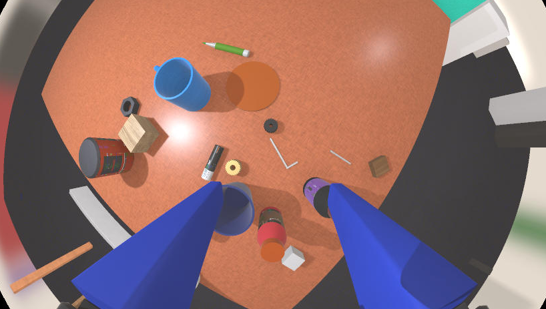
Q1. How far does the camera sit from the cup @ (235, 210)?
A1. About 33.3 centimetres

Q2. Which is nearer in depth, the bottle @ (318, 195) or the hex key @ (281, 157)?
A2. The bottle

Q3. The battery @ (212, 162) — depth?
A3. About 32.4 centimetres

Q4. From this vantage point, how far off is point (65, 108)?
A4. About 32.4 centimetres

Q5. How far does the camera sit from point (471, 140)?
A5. About 116.4 centimetres

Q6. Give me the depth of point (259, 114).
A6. About 34.2 centimetres

